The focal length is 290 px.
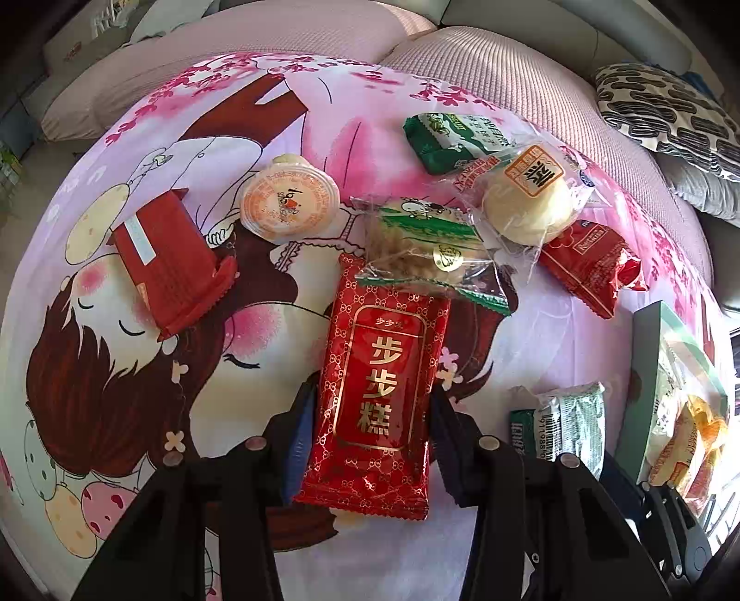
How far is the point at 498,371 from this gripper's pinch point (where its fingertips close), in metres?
0.07

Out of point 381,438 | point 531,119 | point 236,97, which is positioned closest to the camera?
point 381,438

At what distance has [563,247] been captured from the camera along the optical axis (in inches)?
5.43

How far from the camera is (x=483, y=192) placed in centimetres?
13.8

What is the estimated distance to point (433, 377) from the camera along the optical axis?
116 mm

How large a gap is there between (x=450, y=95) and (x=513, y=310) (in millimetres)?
214

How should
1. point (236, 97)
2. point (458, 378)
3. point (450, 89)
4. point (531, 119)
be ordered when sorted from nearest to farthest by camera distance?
point (458, 378) < point (236, 97) < point (450, 89) < point (531, 119)

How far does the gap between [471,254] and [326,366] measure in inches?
3.09

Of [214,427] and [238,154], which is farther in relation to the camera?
[238,154]

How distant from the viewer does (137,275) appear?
100 mm

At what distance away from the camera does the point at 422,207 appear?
13.0 cm

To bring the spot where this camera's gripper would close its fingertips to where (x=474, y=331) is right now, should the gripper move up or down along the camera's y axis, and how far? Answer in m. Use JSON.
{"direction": "up", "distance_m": 0.028}

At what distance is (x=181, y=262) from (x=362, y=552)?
0.16 meters

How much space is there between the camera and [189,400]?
0.370 ft

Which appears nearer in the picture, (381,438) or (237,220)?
(381,438)

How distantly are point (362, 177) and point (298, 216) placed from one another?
0.165 feet

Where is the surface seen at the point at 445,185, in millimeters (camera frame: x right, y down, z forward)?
(47, -82, 156)

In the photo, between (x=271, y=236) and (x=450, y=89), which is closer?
(x=271, y=236)

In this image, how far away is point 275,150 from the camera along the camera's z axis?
0.15 meters

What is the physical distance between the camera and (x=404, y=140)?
0.17 metres

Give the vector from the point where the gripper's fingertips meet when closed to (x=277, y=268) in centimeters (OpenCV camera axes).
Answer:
(-4.6, -6.0, 0.6)

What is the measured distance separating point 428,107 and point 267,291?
0.20 metres

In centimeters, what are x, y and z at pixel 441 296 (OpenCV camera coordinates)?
(3.2, -1.0, 12.3)

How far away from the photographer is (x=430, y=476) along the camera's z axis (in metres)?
0.11

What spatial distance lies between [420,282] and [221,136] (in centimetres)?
16.5

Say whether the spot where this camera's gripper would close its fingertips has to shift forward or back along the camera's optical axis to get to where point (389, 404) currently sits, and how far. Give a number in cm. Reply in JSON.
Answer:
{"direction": "back", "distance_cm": 1.9}

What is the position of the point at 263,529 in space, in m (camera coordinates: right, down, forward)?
(-0.023, 0.047, 0.047)
